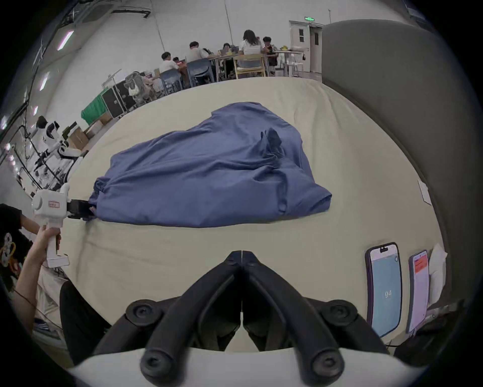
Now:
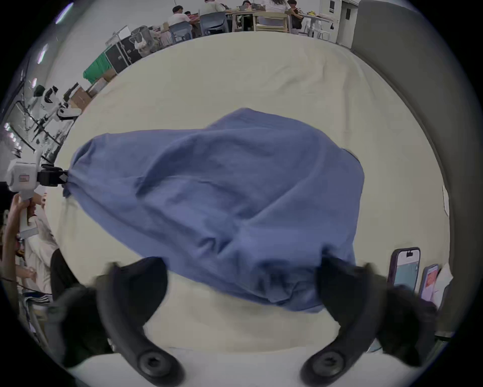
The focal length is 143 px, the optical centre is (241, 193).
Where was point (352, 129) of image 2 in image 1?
[318, 166]
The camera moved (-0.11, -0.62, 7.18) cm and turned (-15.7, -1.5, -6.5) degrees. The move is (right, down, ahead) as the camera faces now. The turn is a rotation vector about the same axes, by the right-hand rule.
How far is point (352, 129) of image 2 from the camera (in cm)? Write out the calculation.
Match in image 1: (318, 166)
Lens distortion: too large to triangulate
Depth ≈ 17.1 cm
